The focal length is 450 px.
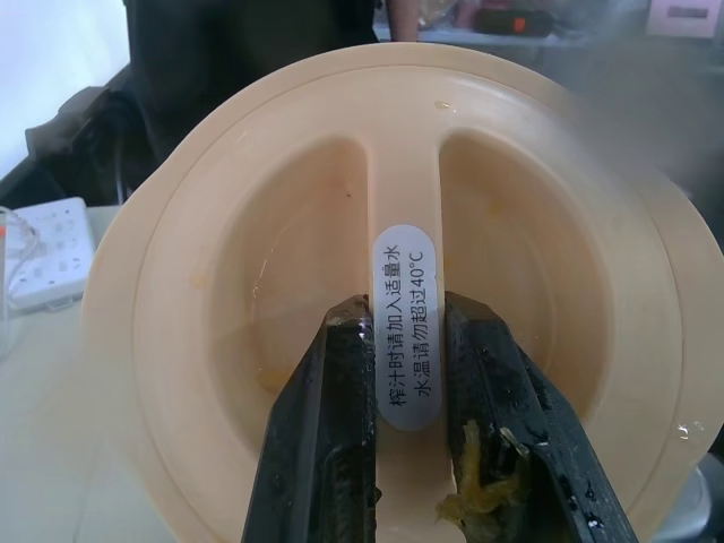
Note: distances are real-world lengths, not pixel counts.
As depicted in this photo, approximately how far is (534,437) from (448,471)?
2.9cm

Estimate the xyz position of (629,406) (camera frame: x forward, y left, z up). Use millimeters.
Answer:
(95, -58, -29)

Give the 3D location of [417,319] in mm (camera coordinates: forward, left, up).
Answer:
(86, -11, -9)

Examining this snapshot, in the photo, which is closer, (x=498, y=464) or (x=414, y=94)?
(x=498, y=464)

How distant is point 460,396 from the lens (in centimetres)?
7.5

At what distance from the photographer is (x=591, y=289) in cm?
10.4

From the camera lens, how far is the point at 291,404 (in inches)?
2.62

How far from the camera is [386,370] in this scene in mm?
84

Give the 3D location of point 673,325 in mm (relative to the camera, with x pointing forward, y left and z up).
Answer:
(98, -70, -12)

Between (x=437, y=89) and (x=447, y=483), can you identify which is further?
(x=437, y=89)

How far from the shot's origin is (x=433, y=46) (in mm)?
117

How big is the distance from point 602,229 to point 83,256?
0.518m

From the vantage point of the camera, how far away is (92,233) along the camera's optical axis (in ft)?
1.679

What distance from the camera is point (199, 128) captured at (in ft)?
0.366

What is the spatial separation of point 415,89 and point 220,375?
0.270 feet

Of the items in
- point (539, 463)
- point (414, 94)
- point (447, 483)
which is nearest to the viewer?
point (539, 463)

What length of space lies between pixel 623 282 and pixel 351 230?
0.068 meters

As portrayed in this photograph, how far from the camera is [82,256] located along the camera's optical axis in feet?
1.572

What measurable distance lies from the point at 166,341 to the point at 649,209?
115 millimetres

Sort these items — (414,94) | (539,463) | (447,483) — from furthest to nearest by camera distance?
(414,94) > (447,483) > (539,463)

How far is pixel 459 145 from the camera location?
110 mm

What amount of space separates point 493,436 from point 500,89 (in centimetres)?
8.7

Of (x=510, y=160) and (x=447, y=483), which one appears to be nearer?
(x=447, y=483)
